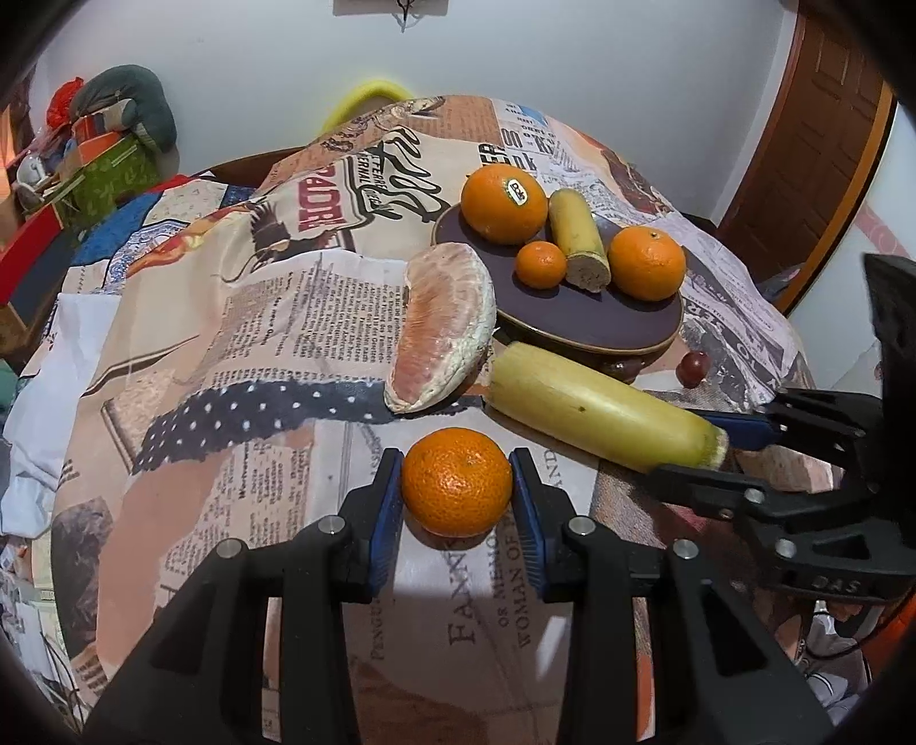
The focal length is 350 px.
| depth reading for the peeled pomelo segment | 0.162 metres. |
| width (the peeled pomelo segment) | 0.042 metres. |
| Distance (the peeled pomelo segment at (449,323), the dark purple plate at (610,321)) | 0.118 metres. |
